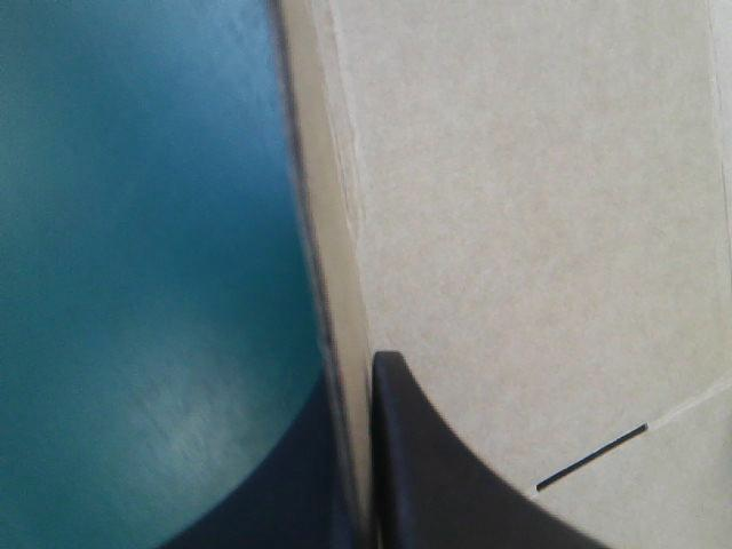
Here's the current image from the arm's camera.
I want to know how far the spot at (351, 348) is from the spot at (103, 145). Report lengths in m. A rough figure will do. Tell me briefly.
Just about 0.14 m.

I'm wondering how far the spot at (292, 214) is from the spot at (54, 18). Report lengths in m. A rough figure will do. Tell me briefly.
I'd say 0.12 m.

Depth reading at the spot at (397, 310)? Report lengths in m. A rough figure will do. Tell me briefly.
Approximately 0.25 m.

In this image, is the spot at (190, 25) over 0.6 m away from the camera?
No.

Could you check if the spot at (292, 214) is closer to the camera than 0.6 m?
Yes.

